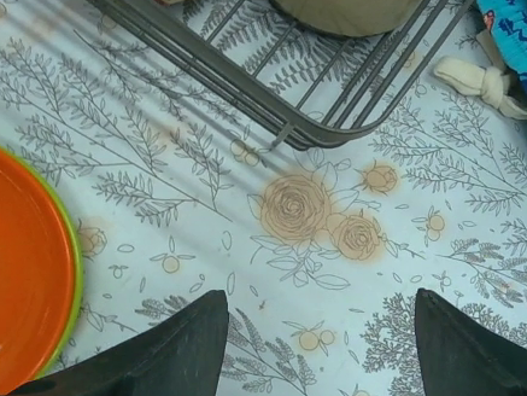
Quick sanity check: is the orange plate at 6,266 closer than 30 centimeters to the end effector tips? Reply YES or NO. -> YES
